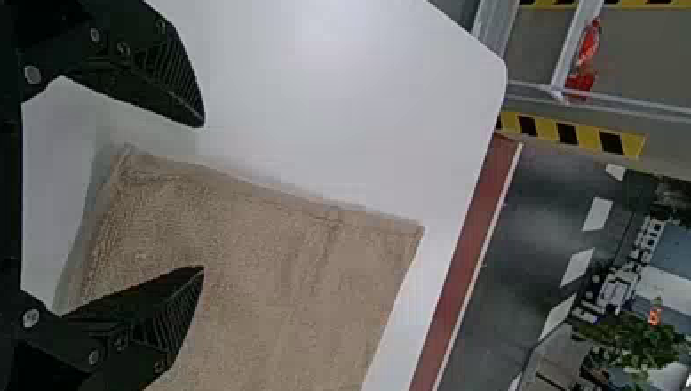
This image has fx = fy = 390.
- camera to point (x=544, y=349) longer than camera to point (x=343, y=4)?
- Yes.
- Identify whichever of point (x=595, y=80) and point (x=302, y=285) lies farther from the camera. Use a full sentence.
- In terms of distance to the camera, between point (x=595, y=80) and point (x=302, y=285) the larger belongs to point (x=595, y=80).
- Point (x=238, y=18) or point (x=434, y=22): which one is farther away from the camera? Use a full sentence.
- Seen from the camera, of point (x=238, y=18) and point (x=434, y=22) the further one is point (x=434, y=22).
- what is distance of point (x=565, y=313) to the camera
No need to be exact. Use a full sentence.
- The distance between the camera and point (x=565, y=313) comes out to 275 inches.
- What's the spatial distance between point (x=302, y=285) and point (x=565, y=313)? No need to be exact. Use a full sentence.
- From point (x=302, y=285) to point (x=565, y=313) it is 317 inches.
